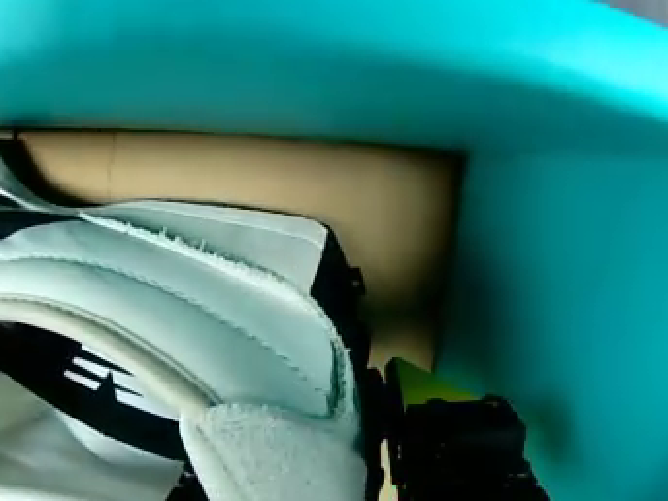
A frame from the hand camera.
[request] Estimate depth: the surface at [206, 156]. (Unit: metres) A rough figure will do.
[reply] 0.15 metres, roughly.
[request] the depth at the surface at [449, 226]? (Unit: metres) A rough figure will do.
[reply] Approximately 0.16 metres.
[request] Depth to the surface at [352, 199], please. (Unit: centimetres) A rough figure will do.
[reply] The surface at [352, 199] sits about 16 centimetres away.
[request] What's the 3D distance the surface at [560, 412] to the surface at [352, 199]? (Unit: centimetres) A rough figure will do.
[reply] Roughly 11 centimetres.
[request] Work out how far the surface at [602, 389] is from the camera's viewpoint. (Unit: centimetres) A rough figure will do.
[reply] About 7 centimetres from the camera.
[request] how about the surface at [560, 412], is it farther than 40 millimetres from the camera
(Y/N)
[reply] Y
